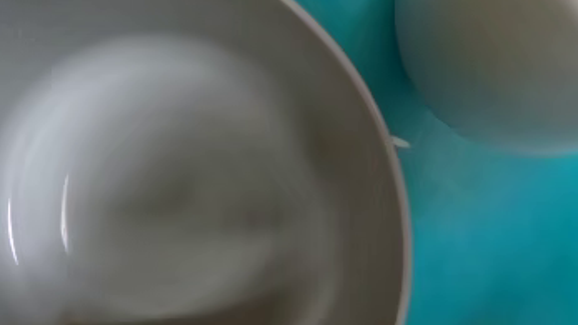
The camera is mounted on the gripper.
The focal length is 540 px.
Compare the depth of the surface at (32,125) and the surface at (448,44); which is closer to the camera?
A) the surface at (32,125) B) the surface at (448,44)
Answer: B)
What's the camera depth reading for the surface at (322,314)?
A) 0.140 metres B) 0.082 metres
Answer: A)
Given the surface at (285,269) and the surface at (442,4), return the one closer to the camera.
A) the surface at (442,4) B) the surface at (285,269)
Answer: A)
